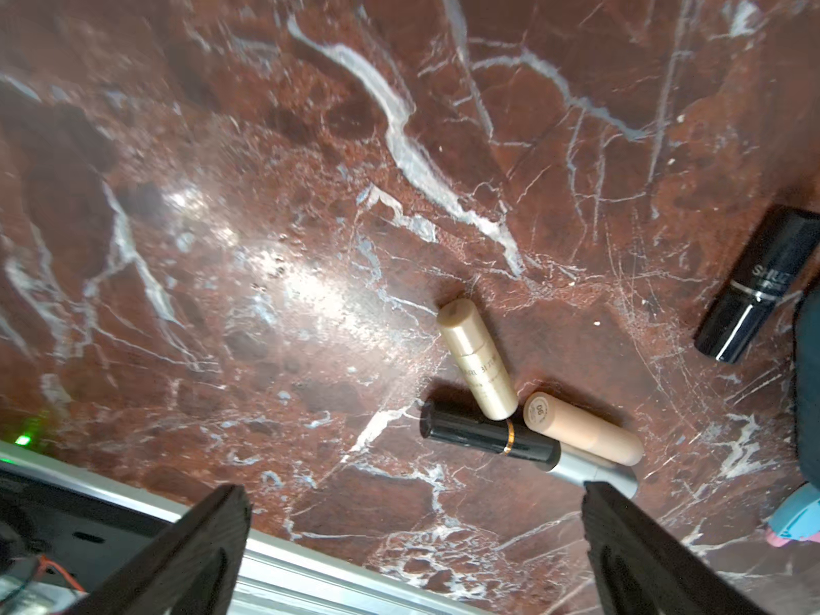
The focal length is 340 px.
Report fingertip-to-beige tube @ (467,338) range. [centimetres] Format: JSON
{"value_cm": 7.3}
